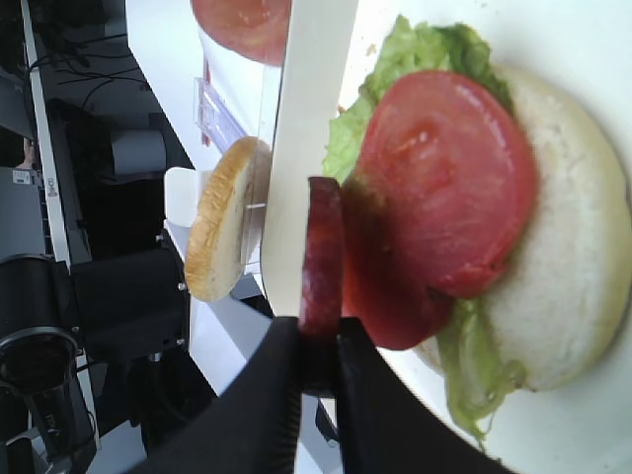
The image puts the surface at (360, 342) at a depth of 10.1 centimeters.
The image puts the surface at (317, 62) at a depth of 19.5 centimeters.
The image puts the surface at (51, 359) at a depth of 37.8 centimeters.
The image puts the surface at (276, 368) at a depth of 9.0 centimeters.
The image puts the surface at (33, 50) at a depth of 128.4 centimeters.
